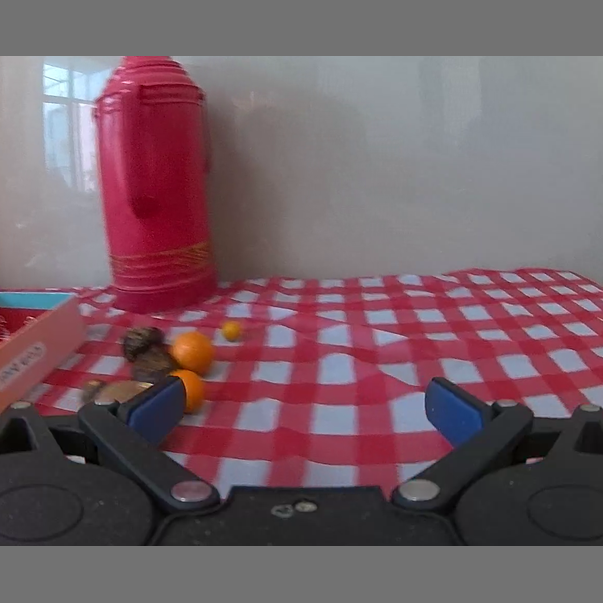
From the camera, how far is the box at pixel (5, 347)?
260 mm

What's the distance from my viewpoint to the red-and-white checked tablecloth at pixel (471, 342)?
347 mm

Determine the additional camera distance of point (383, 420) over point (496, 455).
193 mm

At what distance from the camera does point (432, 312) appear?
425 mm

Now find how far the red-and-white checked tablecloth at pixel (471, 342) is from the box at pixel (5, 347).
430 mm

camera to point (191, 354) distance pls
313 mm

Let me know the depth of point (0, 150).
559 mm

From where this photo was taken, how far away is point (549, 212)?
524 mm

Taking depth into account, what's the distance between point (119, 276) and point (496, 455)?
486 mm

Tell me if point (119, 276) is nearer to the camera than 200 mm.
no

